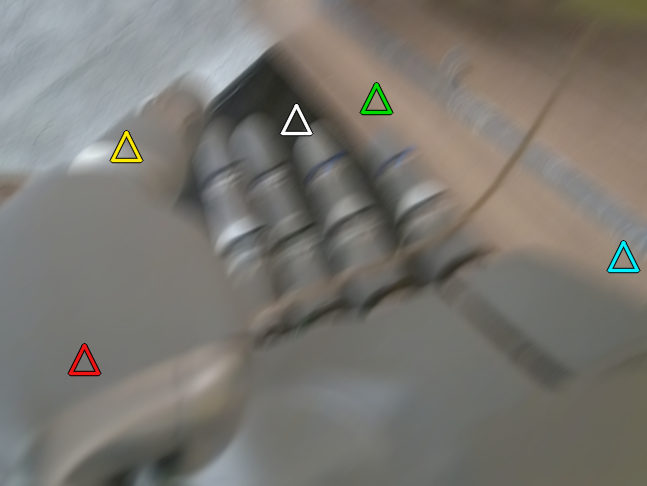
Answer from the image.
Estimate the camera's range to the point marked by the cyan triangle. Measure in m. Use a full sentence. In this image, the depth of the point marked by the cyan triangle is roughly 0.257 meters.
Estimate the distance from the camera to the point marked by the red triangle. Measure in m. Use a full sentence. Measured from the camera, the point marked by the red triangle is 0.045 meters away.
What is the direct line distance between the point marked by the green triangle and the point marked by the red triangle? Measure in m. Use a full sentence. The estimated distance from the point marked by the red triangle to the point marked by the green triangle is 0.443 meters.
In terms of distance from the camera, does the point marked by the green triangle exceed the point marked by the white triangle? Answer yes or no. No
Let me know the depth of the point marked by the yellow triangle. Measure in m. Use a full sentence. From the lens, the point marked by the yellow triangle is about 0.079 meters away.
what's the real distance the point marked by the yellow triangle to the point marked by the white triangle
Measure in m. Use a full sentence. The distance from the point marked by the yellow triangle to the point marked by the white triangle is 0.679 meters.
